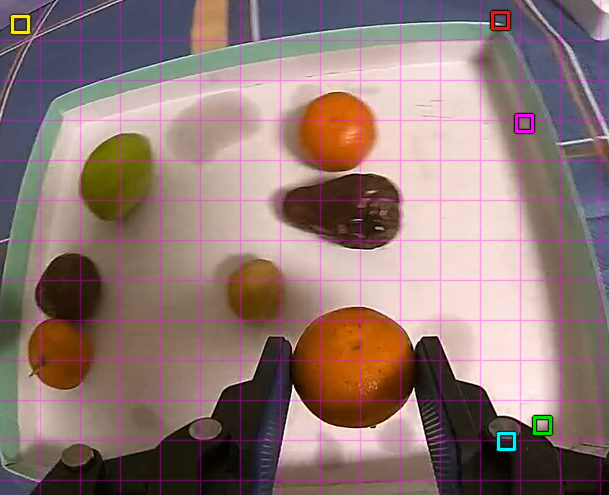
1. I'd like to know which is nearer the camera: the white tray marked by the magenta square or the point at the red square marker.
The white tray marked by the magenta square
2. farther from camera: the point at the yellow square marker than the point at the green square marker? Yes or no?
Yes
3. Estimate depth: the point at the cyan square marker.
6.9 cm
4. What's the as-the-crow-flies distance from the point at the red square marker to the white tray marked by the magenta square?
10.1 cm
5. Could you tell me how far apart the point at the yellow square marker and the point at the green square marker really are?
58.3 cm
